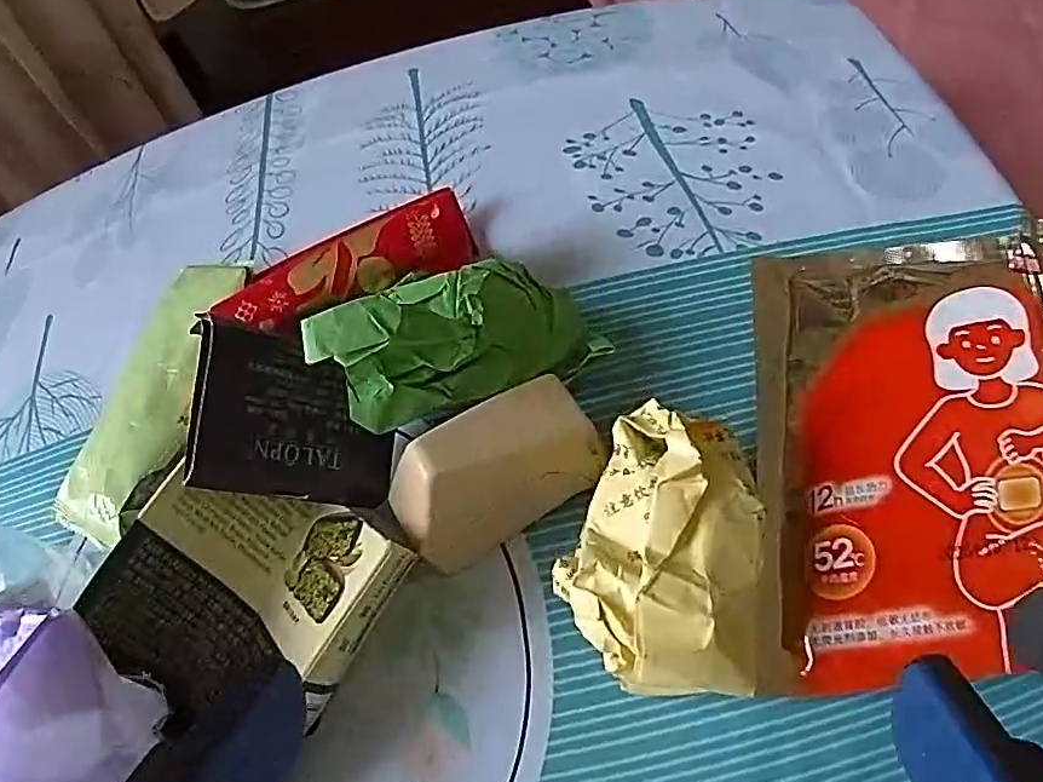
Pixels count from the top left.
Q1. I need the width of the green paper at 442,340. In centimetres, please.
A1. 3.7

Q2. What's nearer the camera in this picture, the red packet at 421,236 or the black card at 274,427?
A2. black card

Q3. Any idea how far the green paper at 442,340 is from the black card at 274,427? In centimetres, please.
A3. 5.0

